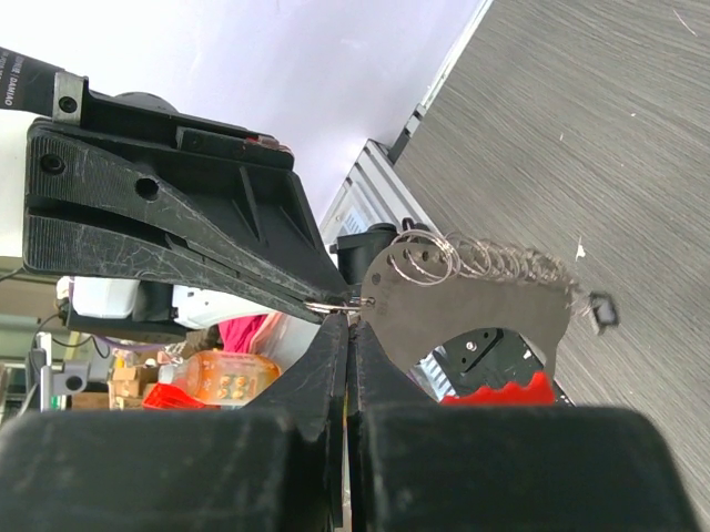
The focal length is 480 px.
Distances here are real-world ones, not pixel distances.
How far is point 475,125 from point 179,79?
379mm

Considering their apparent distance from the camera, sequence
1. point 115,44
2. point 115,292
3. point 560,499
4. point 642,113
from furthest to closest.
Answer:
point 115,44 → point 115,292 → point 642,113 → point 560,499

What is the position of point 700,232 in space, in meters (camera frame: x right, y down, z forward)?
(0.262, -0.026, 0.359)

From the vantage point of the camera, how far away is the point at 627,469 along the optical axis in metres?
0.031

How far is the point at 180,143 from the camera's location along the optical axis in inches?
7.57

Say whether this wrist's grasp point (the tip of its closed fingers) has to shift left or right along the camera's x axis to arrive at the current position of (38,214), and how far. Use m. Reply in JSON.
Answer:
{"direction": "left", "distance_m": 0.110}

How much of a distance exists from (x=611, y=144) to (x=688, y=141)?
0.207 ft

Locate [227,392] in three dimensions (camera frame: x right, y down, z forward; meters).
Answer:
(-0.214, 0.214, 0.806)

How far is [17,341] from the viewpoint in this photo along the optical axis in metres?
4.151

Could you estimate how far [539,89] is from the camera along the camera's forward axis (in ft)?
1.671

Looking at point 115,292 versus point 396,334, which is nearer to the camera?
point 396,334

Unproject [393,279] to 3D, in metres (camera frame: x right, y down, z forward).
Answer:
(0.013, 0.005, 0.162)

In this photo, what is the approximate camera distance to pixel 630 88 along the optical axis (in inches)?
16.74

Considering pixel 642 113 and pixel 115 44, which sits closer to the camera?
pixel 642 113

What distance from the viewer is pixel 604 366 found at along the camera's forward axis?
40.1 centimetres

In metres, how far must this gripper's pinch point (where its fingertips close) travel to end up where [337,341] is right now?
0.029

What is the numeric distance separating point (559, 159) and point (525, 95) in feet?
0.320

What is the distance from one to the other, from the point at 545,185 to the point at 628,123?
3.58 inches

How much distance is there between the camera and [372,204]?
735mm

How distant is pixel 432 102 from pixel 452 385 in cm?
37.8

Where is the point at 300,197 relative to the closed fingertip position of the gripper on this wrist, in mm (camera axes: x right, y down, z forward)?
(-21, -49, 57)

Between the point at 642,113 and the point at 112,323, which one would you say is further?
the point at 112,323

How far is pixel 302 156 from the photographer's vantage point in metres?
0.753

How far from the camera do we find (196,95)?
0.638 metres

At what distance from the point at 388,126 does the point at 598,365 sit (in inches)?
19.49

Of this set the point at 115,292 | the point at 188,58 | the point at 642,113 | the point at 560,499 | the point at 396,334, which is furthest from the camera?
the point at 188,58

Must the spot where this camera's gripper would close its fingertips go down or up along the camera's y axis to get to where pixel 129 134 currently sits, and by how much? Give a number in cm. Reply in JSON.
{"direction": "up", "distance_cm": 7.3}
